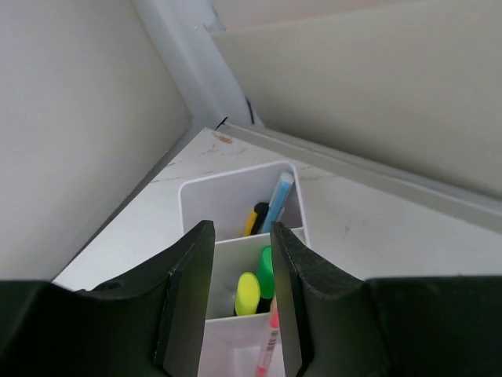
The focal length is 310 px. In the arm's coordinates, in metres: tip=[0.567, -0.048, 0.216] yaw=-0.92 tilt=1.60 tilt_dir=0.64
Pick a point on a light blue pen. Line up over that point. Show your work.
Light blue pen: at (286, 180)
Spot straight below the gripper: (291, 336)
Error right in the picture ~ 0.021 m
Error up in the picture ~ 0.072 m
Picture right, in the arm's axes = (cos(yaw), sin(yaw)) = (cos(-0.92), sin(-0.92)) = (0.606, -0.796)
Picture up, in the arm's axes = (-sin(yaw), cos(yaw)) = (0.796, 0.606)
Move = error right * picture right + error up * picture up = 0.021 * (0.606, -0.796) + 0.072 * (0.796, 0.606) = (0.070, 0.027) m
Target = tip + move = (0.567, -0.048) + (0.070, 0.027) = (0.637, -0.021) m
Length of the move = sqrt(0.070**2 + 0.027**2) = 0.075 m
Already lined up (within 0.02 m)? 0.075 >= 0.02, so no
